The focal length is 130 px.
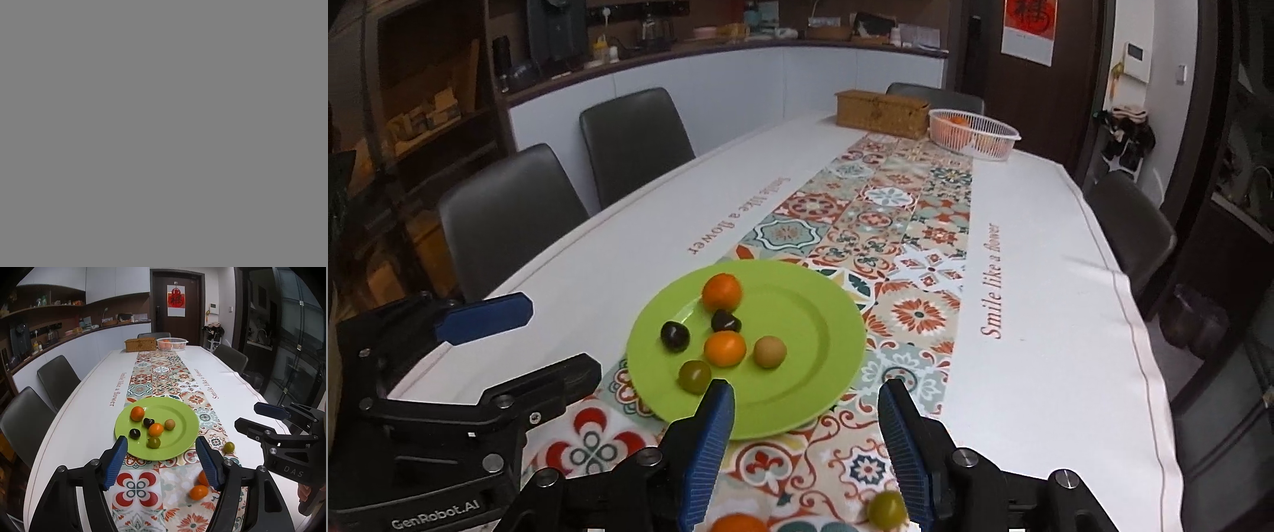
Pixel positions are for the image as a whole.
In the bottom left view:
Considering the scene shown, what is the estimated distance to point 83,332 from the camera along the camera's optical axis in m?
1.424

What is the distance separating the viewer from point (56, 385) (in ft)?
2.382

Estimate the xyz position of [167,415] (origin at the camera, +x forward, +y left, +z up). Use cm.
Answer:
(36.0, -1.9, -3.0)

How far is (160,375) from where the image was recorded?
1.904 feet

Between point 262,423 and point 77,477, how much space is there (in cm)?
47.9

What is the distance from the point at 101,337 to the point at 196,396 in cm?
191.3

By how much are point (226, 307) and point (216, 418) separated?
2.174 m

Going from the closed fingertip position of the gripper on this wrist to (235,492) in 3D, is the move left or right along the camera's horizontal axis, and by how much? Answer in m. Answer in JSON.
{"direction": "right", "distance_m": 0.042}

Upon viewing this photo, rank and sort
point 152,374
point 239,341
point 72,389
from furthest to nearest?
point 239,341 → point 72,389 → point 152,374

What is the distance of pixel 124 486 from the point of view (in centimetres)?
20.9

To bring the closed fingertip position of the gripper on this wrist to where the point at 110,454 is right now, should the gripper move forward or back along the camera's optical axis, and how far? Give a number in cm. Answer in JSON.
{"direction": "back", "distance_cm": 4.3}

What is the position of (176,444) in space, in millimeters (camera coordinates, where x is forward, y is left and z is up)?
(274, -35, -90)

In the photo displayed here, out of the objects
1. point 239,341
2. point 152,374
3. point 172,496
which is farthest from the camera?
point 239,341

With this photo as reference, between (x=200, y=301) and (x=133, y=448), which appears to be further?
(x=200, y=301)

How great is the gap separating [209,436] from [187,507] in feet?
0.616

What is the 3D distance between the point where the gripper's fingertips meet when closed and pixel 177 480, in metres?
0.151

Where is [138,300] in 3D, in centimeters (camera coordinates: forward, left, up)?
(151.1, 37.9, 172.7)

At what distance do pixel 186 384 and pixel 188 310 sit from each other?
217.4 cm

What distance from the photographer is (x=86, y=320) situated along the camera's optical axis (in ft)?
5.103

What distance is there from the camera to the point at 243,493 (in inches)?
6.74

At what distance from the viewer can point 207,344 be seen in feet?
6.500

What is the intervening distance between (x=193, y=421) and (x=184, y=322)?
2.336 meters

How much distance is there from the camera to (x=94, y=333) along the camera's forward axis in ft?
4.876

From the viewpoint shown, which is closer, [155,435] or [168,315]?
[155,435]

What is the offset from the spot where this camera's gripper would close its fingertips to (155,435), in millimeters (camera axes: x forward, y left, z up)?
(161, 15, -36)

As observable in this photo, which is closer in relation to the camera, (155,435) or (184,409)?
(155,435)

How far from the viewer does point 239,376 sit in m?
0.580
